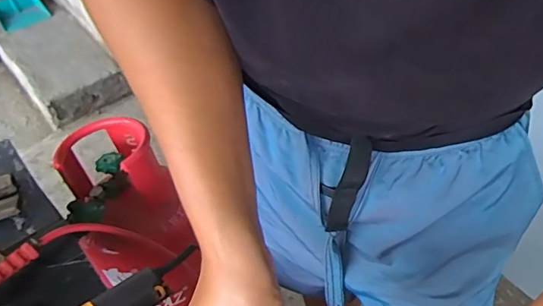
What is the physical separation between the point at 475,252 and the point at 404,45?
0.32 m

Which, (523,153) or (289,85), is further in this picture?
(523,153)

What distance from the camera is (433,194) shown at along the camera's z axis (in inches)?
17.66

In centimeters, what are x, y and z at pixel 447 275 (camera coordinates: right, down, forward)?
(18.9, 13.1, 48.4)

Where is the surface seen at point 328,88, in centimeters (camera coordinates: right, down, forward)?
(3.8, -4.0, 31.0)

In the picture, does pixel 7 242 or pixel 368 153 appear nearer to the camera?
pixel 368 153

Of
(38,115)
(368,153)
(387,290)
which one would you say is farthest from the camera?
(38,115)

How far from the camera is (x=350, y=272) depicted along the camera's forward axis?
55.8cm

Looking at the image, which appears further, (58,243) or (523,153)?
(58,243)

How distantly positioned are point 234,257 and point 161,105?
114mm

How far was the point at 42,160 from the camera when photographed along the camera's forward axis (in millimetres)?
2091

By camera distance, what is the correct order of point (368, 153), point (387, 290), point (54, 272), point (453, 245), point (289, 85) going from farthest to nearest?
point (54, 272)
point (387, 290)
point (453, 245)
point (368, 153)
point (289, 85)

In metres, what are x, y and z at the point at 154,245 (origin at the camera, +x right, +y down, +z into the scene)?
(-0.232, 0.189, 0.979)

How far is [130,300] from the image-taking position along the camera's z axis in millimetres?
660

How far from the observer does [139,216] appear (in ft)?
3.52

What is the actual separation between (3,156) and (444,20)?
1.03m

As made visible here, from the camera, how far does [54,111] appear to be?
2.18m

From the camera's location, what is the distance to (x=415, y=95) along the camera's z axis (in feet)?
0.93

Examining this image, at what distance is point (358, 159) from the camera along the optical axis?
426mm

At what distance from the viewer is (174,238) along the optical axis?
1.06 m

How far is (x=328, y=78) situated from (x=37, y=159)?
205.1 cm

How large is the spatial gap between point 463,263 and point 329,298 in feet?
0.60

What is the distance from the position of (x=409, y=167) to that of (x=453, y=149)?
4.5 cm
